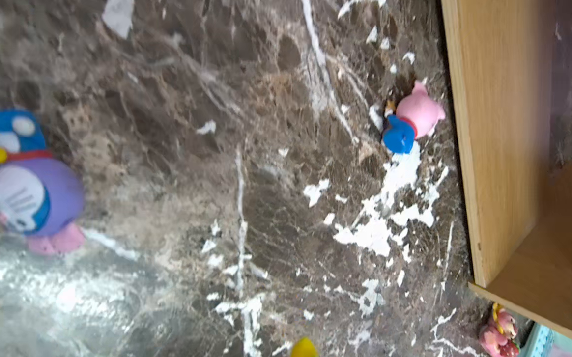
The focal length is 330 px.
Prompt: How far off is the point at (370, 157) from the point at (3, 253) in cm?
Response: 20.7 centimetres or so.

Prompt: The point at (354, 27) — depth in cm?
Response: 21.6 centimetres.

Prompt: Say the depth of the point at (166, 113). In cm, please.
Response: Roughly 17.1 centimetres from the viewpoint.

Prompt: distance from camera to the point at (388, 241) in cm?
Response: Roughly 27.1 centimetres.

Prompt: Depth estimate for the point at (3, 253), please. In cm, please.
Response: The point at (3, 253) sits about 14.9 centimetres away.

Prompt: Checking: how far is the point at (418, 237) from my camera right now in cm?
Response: The depth is 29.3 centimetres.

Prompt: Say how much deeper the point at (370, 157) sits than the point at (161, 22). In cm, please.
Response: My estimate is 7.8 centimetres.

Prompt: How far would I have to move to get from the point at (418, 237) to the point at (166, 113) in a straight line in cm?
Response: approx 23.2 centimetres

